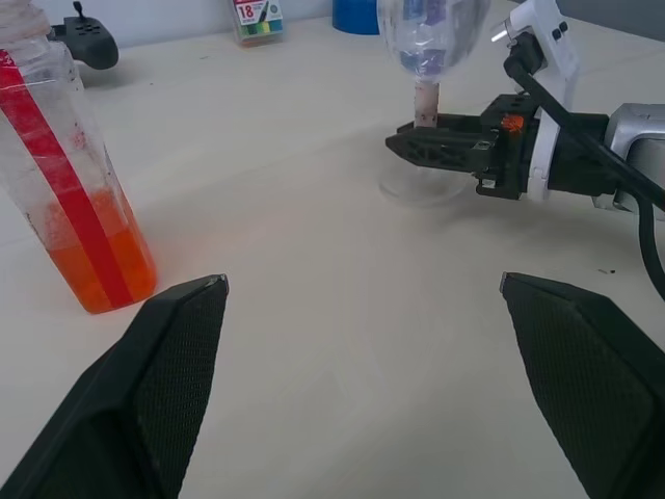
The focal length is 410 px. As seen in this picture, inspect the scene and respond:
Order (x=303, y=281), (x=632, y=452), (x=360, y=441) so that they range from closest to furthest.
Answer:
1. (x=632, y=452)
2. (x=360, y=441)
3. (x=303, y=281)

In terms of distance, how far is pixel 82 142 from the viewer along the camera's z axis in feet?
0.592

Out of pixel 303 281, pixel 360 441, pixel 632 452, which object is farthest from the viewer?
pixel 303 281

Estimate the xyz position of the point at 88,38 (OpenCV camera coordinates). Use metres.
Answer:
(-0.264, -0.229, 0.434)

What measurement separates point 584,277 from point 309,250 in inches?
6.79

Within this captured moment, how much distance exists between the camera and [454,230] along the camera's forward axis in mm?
286

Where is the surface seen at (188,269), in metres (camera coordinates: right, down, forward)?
(-0.092, 0.011, 0.259)

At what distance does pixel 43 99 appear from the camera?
0.162 metres

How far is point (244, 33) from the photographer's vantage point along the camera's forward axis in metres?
0.561

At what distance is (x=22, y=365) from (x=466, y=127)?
0.968 feet

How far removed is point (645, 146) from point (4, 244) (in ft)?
1.282

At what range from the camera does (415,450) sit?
0.577 feet

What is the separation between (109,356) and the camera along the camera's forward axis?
2.58 inches

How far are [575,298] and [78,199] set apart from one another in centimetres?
20.3

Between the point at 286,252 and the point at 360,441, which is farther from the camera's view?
the point at 286,252

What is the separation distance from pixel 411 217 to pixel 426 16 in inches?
5.05

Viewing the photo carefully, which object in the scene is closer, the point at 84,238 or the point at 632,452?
the point at 632,452

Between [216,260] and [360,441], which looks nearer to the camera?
[360,441]

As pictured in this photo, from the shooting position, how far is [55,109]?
16.6 centimetres

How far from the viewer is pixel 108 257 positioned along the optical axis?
21.5 cm

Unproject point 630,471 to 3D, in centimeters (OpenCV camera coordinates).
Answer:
(4.4, 3.3, 6.1)

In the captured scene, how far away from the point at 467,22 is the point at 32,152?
0.228 m

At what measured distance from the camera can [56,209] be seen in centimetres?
18.7
